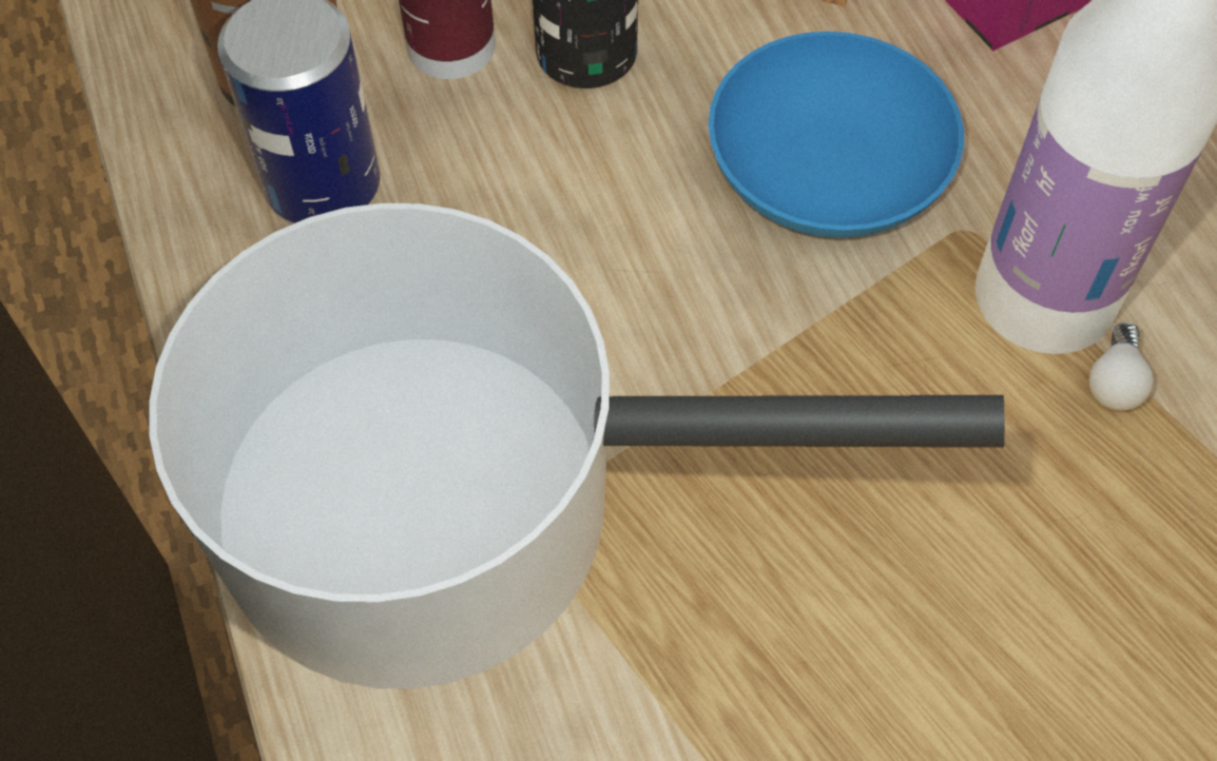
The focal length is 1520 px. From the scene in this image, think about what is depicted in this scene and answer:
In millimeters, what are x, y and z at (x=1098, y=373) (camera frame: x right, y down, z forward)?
(249, -4, 773)

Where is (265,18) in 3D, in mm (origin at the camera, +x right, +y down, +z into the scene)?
(-172, -182, 766)

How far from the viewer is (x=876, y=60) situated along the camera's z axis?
2.865 ft

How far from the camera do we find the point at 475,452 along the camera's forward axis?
774 mm

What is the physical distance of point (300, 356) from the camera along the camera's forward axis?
0.783 meters

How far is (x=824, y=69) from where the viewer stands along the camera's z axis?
882 millimetres

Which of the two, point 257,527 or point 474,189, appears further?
point 474,189

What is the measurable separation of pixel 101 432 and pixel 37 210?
344mm

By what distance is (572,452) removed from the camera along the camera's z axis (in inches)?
30.44

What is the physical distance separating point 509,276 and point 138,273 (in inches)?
9.19

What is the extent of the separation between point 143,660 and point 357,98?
2.338 feet

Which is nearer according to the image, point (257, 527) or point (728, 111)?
point (257, 527)

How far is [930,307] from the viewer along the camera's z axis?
0.821 m

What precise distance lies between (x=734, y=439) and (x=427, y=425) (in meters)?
0.198

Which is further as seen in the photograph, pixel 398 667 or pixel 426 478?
pixel 426 478

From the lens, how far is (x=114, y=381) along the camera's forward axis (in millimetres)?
1788

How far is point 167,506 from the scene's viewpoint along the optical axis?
1.706 metres
